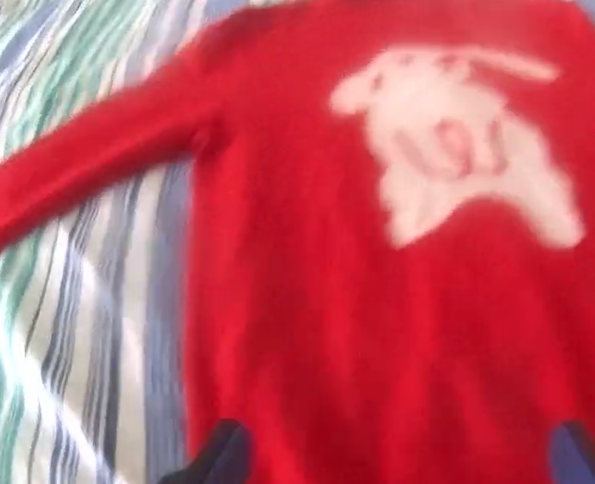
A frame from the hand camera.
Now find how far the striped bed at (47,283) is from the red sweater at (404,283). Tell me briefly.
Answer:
Around 20.9 cm.
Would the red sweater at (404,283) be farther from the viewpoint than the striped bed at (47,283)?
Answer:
No
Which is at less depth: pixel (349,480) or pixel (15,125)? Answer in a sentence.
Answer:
The closer one is pixel (349,480).
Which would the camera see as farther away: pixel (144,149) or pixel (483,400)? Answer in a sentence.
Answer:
Pixel (144,149) sits farther back.
